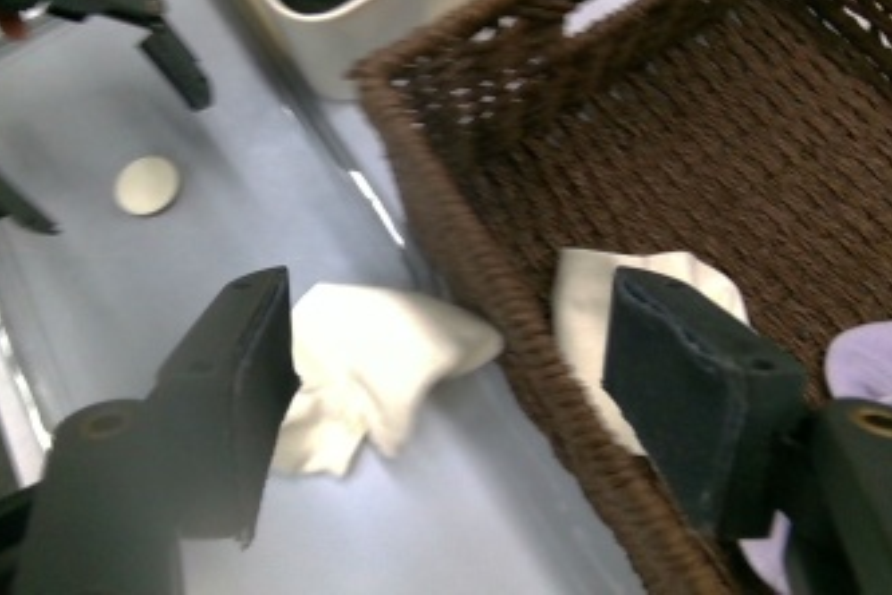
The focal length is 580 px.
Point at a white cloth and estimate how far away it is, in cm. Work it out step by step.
Position in the image: (384, 341)
Edge pixels: (382, 451), (402, 292)
Size in pixels = sqrt((402 - 382)^2 + (451 - 292)^2) = 160 px
Actual size ≈ 7.3 cm
Depth = focal length * actual size / size in pixels = 580 * 7.3 / 160 = 26.5 cm
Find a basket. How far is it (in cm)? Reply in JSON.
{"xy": [732, 129], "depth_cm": 29.8}
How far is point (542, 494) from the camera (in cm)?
25.6
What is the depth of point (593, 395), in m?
0.25
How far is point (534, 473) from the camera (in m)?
0.26
